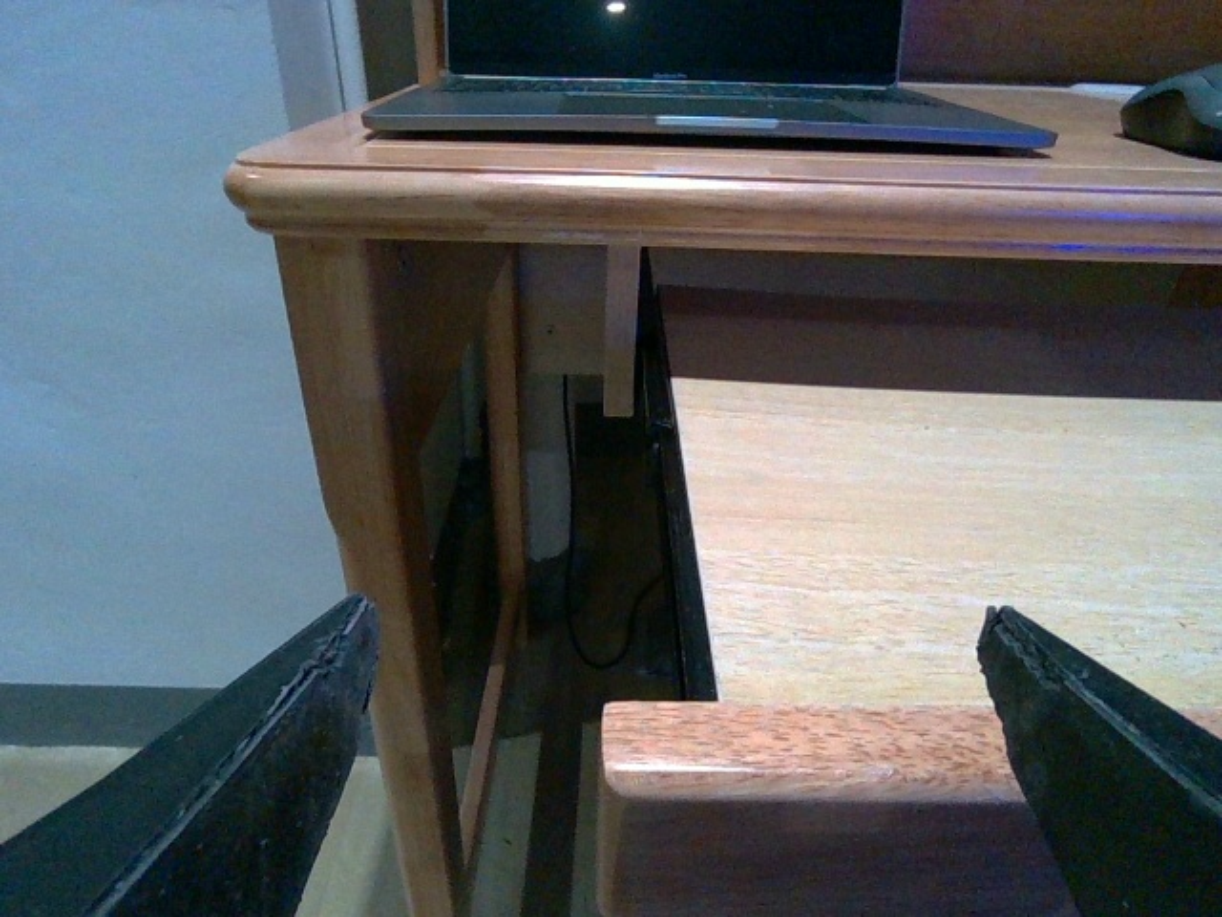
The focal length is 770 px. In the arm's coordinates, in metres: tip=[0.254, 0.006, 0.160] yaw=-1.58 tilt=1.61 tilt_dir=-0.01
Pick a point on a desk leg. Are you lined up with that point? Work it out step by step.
Desk leg: at (384, 314)
Spot straight below the gripper: (650, 915)
Gap right in the picture ≈ -0.102 m
Gap up in the picture ≈ 0.233 m
Picture right, in the arm's axes = (cos(yaw), sin(yaw)) = (cos(-1.58), sin(-1.58)) = (-0.009, -1.000)
Picture up, in the arm's axes = (-sin(yaw), cos(yaw)) = (1.000, -0.009)
Move = gap right × picture right + gap up × picture up = -0.102 × (-0.009, -1.000) + 0.233 × (1.000, -0.009) = (0.234, 0.100) m
New position = tip + move = (0.254, 0.006) + (0.234, 0.100) = (0.488, 0.106) m
Distance to move = √(0.234² + 0.100²) = 0.254 m
Lined up (within 0.02 m)? 0.254 ≥ 0.02, so no
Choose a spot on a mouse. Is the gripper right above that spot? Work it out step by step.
Mouse: at (1173, 113)
Spot straight below the gripper: (650, 915)
Gap right in the picture ≈ 0.254 m
Gap up in the picture ≈ 0.309 m
Picture right, in the arm's axes = (cos(yaw), sin(yaw)) = (cos(-1.58), sin(-1.58)) = (-0.009, -1.000)
Picture up, in the arm's axes = (-sin(yaw), cos(yaw)) = (1.000, -0.009)
Move = gap right × picture right + gap up × picture up = 0.254 × (-0.009, -1.000) + 0.309 × (1.000, -0.009) = (0.307, -0.257) m
New position = tip + move = (0.254, 0.006) + (0.307, -0.257) = (0.561, -0.251) m
Distance to move = √(0.307² + (-0.257)²) = 0.400 m
Lined up (within 0.02 m)? 0.400 ≥ 0.02, so no
